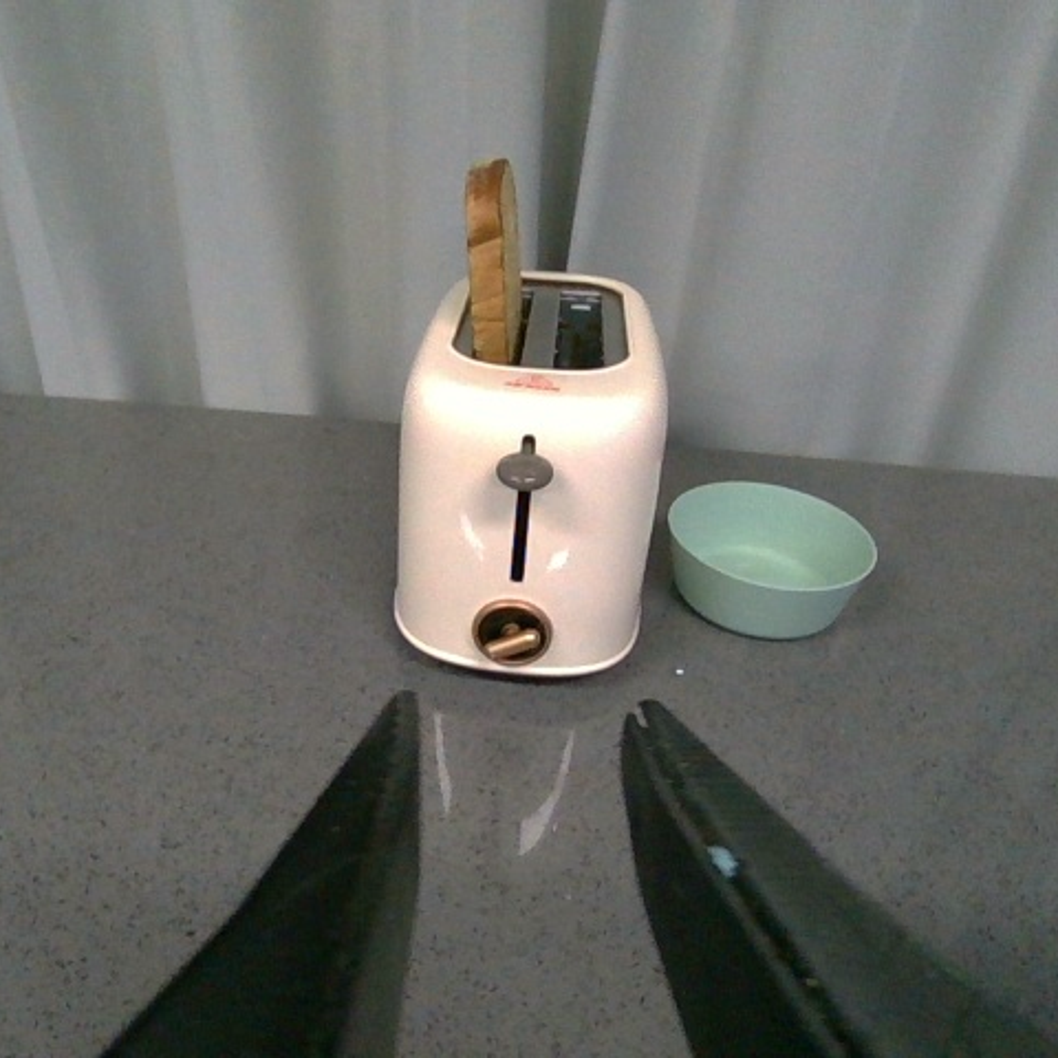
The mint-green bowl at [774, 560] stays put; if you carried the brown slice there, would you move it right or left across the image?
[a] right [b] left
[a] right
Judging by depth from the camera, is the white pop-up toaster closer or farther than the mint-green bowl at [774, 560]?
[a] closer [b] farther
[a] closer
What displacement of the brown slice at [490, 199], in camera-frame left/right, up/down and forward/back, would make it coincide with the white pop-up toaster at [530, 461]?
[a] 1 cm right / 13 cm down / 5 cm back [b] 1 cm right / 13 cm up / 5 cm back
[a] 1 cm right / 13 cm down / 5 cm back
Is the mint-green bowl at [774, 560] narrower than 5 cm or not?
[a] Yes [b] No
[b] No
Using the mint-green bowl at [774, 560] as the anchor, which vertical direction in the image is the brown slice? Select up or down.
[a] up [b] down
[a] up
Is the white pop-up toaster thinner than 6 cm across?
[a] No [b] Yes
[a] No
